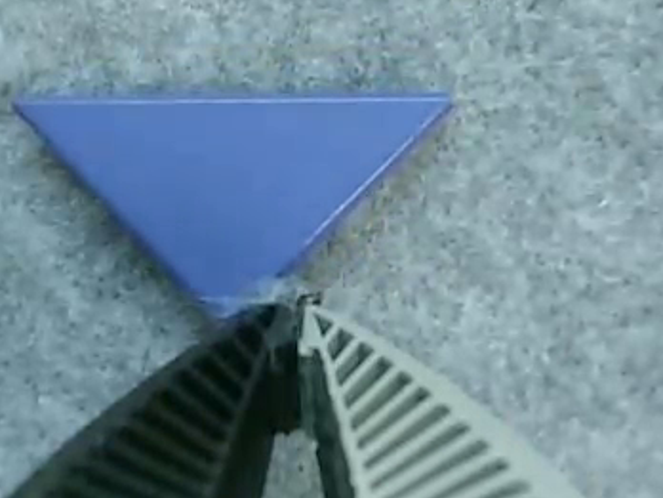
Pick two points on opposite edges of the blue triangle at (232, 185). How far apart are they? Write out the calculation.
Physical size ~ 3.0 cm
Edges: (232, 95), (234, 309)
Size in pixels = sqrt((234 - 232)**2 + (309 - 95)**2) = 214 px
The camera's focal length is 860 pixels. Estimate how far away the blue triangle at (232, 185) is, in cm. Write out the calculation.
Depth = focal length * physical size / size in pixels = 860 * 3.0 / 214 = 12.1 cm
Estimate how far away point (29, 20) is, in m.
0.13
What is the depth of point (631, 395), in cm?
12.4
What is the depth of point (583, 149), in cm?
12.5
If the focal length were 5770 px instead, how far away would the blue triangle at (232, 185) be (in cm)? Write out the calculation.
Depth = focal length * physical size / size in pixels = 5770 * 3.0 / 214 = 80.9 cm
